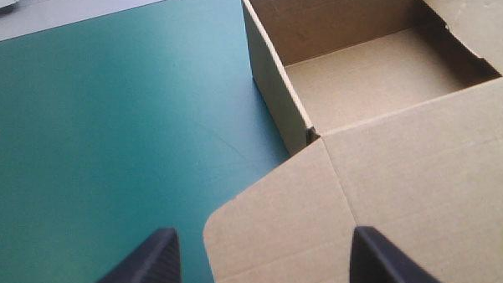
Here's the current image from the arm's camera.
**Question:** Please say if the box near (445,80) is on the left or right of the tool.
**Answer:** right

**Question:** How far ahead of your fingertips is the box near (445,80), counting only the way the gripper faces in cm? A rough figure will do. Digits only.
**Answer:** 31

